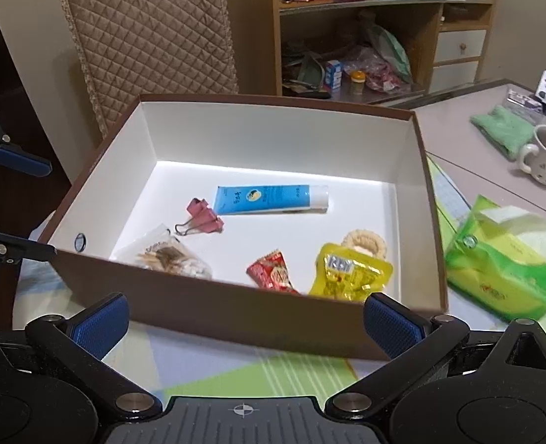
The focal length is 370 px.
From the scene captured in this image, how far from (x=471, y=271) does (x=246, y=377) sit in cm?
24.8

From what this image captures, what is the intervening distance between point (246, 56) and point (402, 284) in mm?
889

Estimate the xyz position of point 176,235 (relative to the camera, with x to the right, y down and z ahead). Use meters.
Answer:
(-0.115, 0.016, 0.431)

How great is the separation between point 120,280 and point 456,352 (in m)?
0.269

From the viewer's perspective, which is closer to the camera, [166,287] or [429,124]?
[166,287]

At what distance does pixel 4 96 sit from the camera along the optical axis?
1.972m

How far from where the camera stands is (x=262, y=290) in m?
0.252

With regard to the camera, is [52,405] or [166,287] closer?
[52,405]

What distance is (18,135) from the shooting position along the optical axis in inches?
73.36

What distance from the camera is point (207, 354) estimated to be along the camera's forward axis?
13.35 inches

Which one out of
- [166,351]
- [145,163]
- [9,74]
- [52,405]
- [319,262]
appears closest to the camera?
[52,405]

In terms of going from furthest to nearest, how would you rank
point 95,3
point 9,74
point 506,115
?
point 9,74 > point 95,3 > point 506,115

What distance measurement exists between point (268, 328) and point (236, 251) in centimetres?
13.1

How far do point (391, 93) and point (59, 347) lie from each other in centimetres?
125.8

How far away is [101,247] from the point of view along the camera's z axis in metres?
0.388

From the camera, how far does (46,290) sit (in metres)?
0.377

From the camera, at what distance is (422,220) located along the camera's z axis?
32.7 cm

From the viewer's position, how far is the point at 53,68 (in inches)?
38.50

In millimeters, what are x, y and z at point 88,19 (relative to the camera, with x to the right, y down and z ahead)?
(-446, -498, 727)

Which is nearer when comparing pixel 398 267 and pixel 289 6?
pixel 398 267

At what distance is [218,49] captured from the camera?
0.950m

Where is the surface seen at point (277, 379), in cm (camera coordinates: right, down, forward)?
(0.6, 14.7, 32.3)

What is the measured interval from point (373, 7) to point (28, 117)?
6.956 feet
